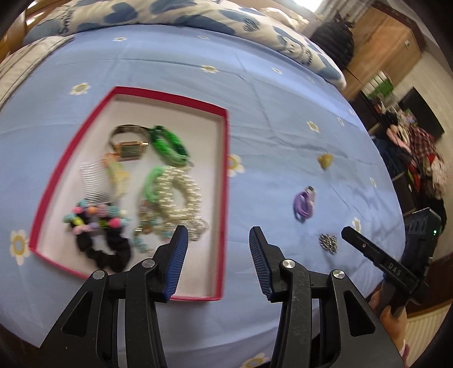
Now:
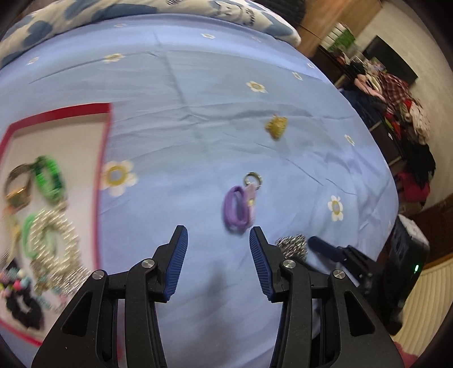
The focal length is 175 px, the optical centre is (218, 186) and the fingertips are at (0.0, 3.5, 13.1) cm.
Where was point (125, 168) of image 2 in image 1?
[235, 160]
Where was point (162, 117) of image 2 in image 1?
[255, 132]
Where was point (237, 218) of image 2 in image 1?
[302, 211]
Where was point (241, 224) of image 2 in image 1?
[305, 215]
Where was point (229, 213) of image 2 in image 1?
[298, 206]
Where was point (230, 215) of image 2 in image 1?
[298, 208]
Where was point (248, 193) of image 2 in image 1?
[310, 197]
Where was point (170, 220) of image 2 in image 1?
[265, 202]
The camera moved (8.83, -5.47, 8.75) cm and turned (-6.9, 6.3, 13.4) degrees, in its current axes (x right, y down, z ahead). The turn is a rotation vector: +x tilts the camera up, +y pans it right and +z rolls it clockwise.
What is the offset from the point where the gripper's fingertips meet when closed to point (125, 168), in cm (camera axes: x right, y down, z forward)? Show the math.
Match in image 1: (235, 160)
Lens distortion: too large to triangulate
Depth by eye ≈ 17.5 cm
Right of the camera ≈ -10.4 cm
Down from the camera ≈ -2.0 cm
From the fingertips = (right, down, depth) - fingertips = (-10.4, -2.0, 17.5) - (0.0, 3.5, 13.1) = (-10.4, -5.5, 4.4) cm
Would closing now pinch that exact spot? no
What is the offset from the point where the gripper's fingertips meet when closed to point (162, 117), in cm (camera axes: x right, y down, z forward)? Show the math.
Match in image 1: (255, 132)
Lens distortion: too large to triangulate
Depth by eye ≈ 22.3 cm
Right of the camera ≈ -7.8 cm
Down from the camera ≈ -9.7 cm
From the fingertips = (right, down, depth) - fingertips = (-7.8, -9.7, 22.3) - (0.0, 3.5, 13.1) = (-7.8, -13.2, 9.2) cm
Would closing now pinch that exact spot? no
